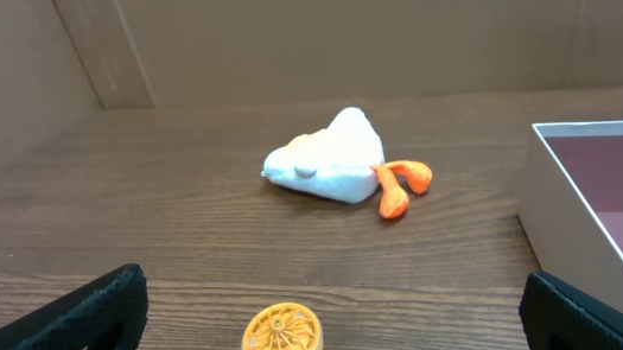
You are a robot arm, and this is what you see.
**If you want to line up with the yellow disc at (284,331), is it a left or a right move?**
Left, that's it.

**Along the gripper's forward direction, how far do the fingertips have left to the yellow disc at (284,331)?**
Something like 9.8 centimeters.

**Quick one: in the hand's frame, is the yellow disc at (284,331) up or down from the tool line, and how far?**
You'd move 14.1 centimeters down.

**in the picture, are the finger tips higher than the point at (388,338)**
Yes.

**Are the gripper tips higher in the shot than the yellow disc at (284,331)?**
Yes.

